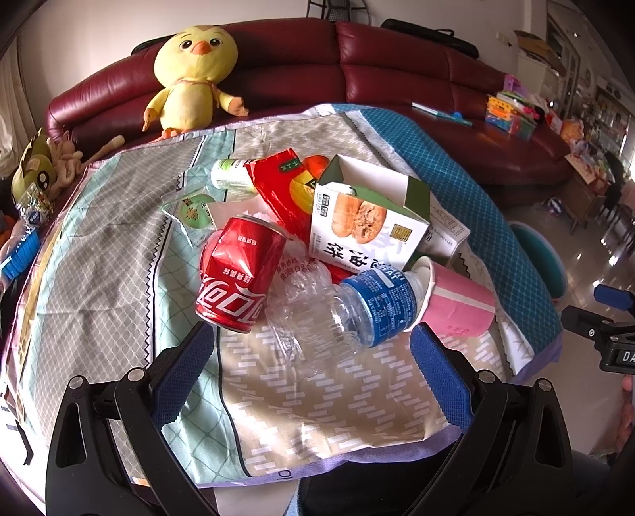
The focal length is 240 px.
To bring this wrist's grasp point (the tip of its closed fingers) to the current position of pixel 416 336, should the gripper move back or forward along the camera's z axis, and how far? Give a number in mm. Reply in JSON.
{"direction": "back", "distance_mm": 28}

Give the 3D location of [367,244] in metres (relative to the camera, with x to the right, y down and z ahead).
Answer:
(0.050, -0.012, 0.212)

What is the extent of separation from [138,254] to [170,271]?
0.254ft

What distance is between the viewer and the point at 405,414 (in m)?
0.17

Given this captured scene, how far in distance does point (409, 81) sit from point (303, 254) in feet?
4.28

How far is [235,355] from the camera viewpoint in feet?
0.68

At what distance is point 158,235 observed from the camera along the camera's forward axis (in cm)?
29.3

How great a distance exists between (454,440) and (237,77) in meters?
1.24

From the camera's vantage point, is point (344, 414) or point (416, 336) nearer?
point (416, 336)

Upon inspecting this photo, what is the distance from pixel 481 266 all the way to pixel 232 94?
1.06m

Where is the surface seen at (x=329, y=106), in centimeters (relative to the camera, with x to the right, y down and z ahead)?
(5.2, -41.8, 58.3)

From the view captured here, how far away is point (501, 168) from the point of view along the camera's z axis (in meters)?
0.76

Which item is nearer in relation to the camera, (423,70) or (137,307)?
(137,307)

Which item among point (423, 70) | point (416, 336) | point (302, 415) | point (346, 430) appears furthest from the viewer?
point (423, 70)

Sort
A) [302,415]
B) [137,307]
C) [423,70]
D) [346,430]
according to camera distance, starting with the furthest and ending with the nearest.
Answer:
[423,70]
[137,307]
[302,415]
[346,430]

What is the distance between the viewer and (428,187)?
19.8cm

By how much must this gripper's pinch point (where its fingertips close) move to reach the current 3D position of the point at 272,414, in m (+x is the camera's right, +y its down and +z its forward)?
(-0.028, 0.083, 0.025)

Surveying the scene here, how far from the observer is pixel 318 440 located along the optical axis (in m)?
0.14

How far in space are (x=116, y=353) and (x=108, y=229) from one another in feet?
0.74

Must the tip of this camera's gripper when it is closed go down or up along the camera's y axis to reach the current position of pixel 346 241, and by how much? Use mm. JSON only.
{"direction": "up", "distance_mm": 49}

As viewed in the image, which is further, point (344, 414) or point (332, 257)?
point (332, 257)

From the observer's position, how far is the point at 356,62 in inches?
35.81

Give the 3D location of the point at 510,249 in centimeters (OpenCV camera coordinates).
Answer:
(31.2, -1.3, 28.7)

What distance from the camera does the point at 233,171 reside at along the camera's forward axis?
33.4 centimetres

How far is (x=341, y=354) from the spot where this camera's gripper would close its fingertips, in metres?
0.09

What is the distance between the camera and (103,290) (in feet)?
0.80

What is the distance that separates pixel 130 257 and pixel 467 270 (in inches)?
18.05
